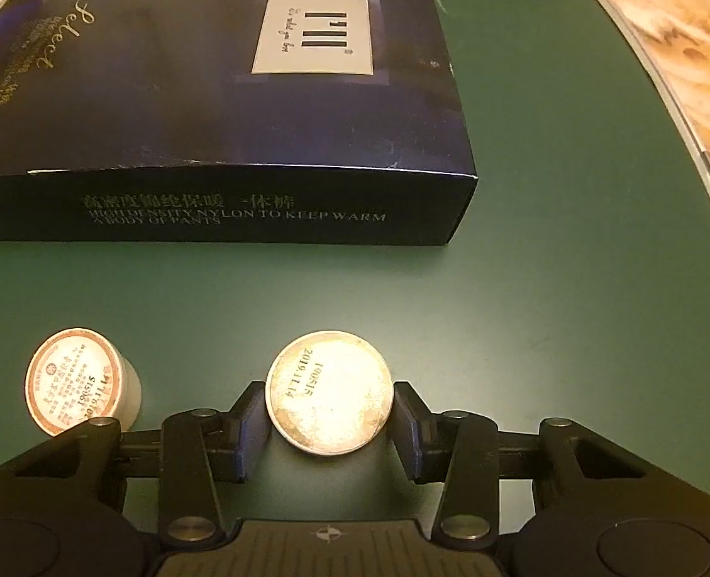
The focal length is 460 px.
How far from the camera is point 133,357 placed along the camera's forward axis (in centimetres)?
17.1

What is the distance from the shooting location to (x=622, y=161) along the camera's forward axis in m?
0.241

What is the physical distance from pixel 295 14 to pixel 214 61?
50 mm

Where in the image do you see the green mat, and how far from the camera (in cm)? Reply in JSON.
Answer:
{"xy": [552, 289], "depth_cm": 20.0}

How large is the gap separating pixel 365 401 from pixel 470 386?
0.207ft

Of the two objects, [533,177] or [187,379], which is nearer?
[187,379]

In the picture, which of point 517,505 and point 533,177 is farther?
point 533,177

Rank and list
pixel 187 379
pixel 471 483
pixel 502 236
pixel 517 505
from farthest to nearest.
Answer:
1. pixel 502 236
2. pixel 187 379
3. pixel 517 505
4. pixel 471 483

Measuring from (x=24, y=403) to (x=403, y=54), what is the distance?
0.725ft

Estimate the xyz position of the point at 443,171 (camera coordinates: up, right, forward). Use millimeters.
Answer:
(41, 31, 160)

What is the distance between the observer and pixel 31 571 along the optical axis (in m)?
0.039

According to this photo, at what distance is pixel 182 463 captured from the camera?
7.6 cm

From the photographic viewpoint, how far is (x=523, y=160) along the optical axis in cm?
23.1

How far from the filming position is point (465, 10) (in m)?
0.290

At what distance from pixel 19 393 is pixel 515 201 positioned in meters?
0.245

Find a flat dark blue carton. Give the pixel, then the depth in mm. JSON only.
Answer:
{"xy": [219, 99], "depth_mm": 166}

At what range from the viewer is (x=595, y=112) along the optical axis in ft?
0.844

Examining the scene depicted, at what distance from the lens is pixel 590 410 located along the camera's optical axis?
0.178m

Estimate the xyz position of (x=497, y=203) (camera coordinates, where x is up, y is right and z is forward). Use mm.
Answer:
(40, 69, 217)
